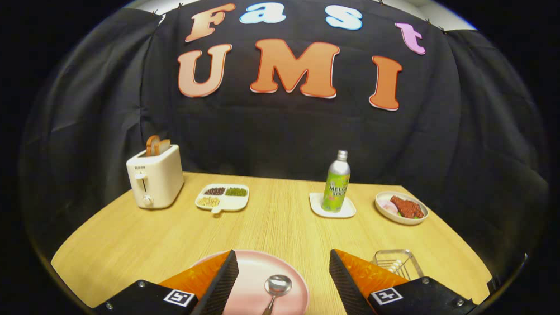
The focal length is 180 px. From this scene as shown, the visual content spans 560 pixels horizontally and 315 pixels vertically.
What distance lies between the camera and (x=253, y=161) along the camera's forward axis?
0.811m

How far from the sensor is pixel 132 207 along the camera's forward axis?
41.0cm

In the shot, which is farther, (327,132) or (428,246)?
(327,132)

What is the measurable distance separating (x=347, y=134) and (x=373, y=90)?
0.263 m

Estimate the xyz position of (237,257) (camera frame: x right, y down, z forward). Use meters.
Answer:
(-0.078, 0.203, 0.275)

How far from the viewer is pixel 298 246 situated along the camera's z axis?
0.342m

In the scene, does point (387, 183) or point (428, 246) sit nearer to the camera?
point (428, 246)

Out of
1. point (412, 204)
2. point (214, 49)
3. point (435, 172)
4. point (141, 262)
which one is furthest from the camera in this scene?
point (435, 172)

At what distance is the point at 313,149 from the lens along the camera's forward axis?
2.530ft

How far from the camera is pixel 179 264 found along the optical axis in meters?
0.251

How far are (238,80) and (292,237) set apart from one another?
0.716 m

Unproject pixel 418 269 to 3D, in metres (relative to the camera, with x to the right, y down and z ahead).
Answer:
(0.303, 0.262, 0.231)

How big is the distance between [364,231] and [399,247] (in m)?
0.109

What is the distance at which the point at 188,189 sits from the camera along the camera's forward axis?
1.892ft

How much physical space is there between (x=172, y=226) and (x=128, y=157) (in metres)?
0.714

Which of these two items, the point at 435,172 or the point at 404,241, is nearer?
the point at 404,241

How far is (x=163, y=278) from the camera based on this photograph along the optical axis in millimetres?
204

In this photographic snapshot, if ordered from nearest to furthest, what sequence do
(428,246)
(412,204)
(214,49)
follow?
(428,246)
(412,204)
(214,49)

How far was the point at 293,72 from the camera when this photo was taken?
2.254ft

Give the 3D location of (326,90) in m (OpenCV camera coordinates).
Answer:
(0.188, -0.322, 0.697)

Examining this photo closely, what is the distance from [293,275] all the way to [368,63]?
0.898 meters

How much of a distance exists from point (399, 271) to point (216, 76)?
991 millimetres

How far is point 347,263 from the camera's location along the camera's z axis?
103 millimetres
